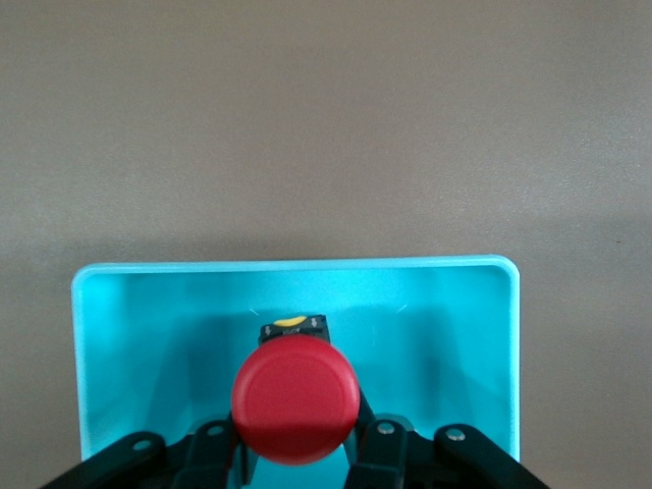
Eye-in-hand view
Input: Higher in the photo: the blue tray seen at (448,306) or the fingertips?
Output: In the photo, the blue tray seen at (448,306) appears higher than the fingertips.
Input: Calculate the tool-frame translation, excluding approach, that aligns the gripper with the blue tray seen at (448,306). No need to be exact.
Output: It's 7 cm right and 3 cm up.
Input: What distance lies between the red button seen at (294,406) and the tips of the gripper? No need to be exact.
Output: Around 5 cm, I'd say.
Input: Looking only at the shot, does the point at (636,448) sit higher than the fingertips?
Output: No.
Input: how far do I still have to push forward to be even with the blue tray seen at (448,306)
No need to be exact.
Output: The blue tray seen at (448,306): 2 cm.
